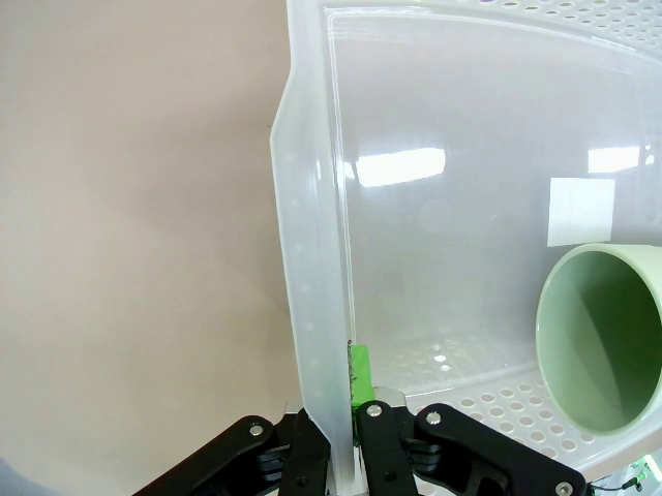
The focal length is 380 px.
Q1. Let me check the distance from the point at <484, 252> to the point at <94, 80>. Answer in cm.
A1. Roughly 22.5 centimetres.

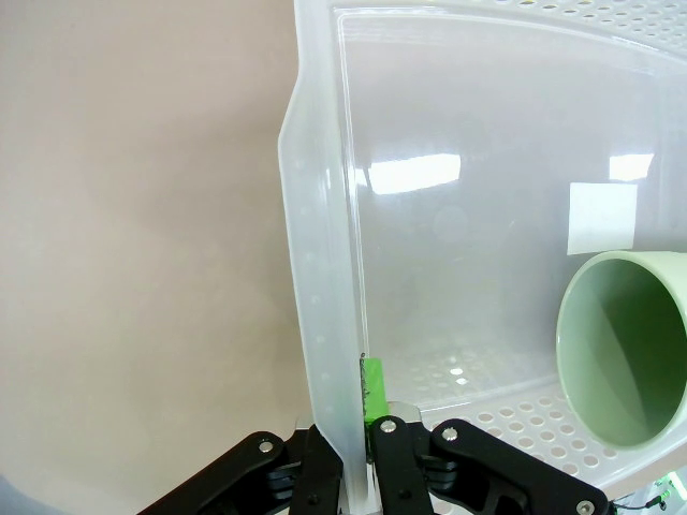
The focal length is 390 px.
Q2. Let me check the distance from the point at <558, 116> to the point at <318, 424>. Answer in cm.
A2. Roughly 18.5 centimetres.

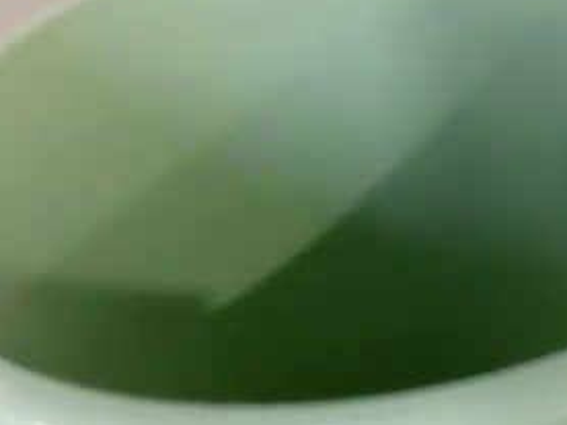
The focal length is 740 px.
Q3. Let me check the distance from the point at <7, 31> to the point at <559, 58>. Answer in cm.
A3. Roughly 25.5 centimetres.

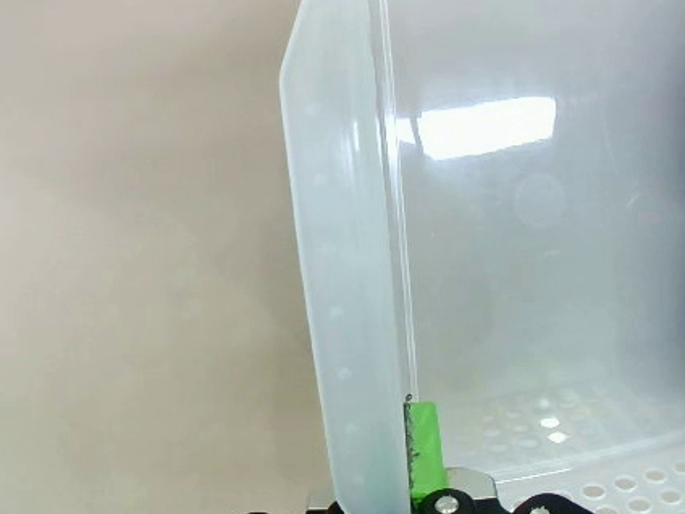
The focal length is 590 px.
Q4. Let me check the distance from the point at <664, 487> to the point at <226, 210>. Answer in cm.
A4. Roughly 18.8 centimetres.

